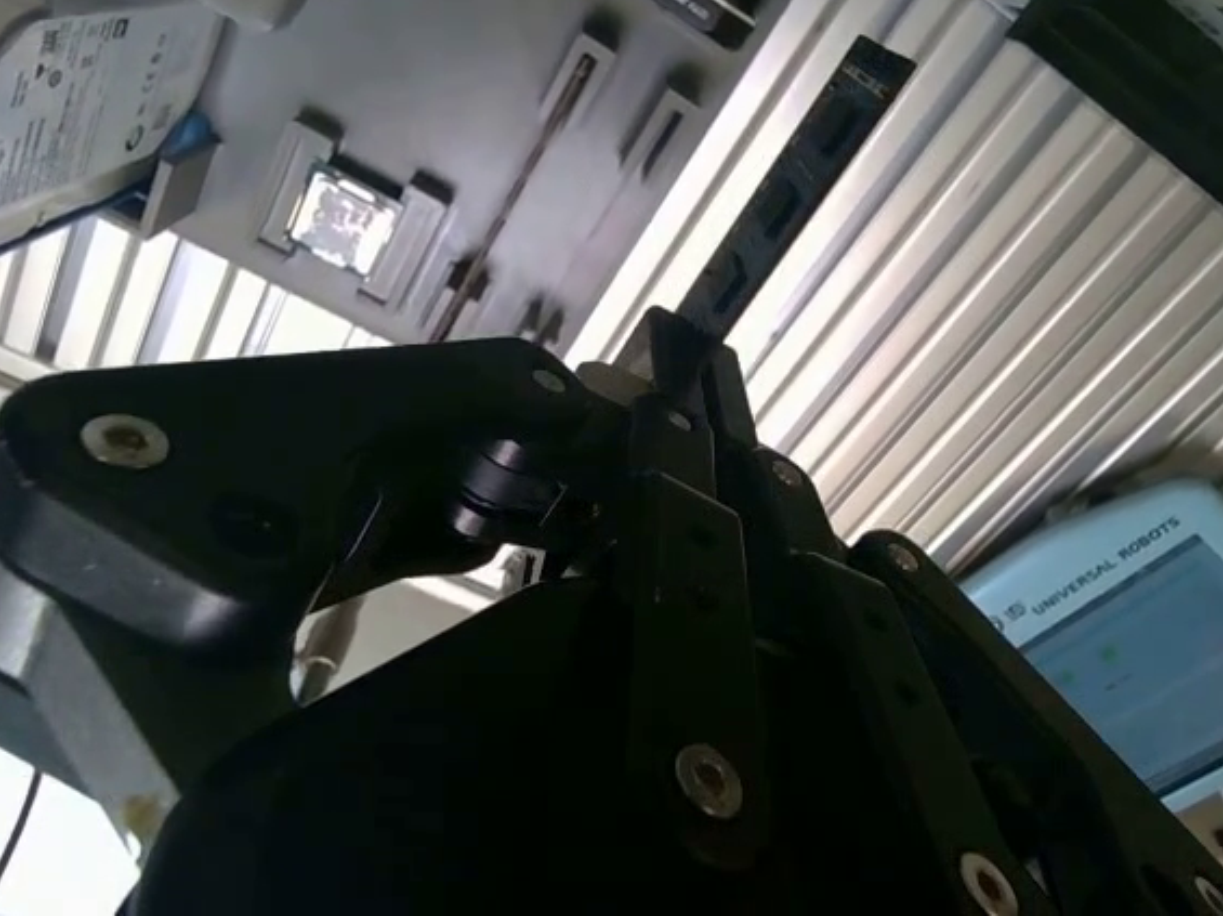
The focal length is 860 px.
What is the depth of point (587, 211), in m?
0.345
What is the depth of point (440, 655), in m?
0.073
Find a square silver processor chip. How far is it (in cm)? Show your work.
Position in the image: (345, 221)
Edges: (300, 199), (387, 243)
Apparent size = sqrt((387 - 300)**2 + (243 - 199)**2) = 97 px
Actual size ~ 3.6 cm
Distance = focal length * actual size / apparent size = 860 * 3.6 / 97 = 31.9 cm
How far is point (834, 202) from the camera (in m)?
0.352
